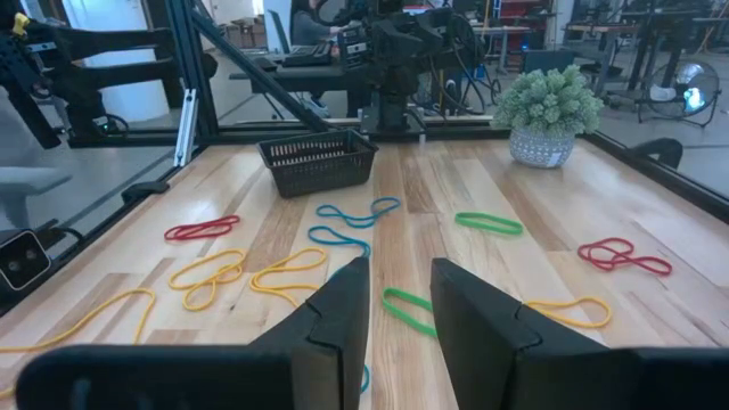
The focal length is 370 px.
Q: Identify whether the small black slatted plastic bin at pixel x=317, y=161 is left or right of the gripper in the image.
1: right 2: left
A: 2
Q: How far does the hand need to go straight ahead to be even with the small black slatted plastic bin?
1: 38cm 2: 80cm 3: 19cm 4: 166cm
A: 1
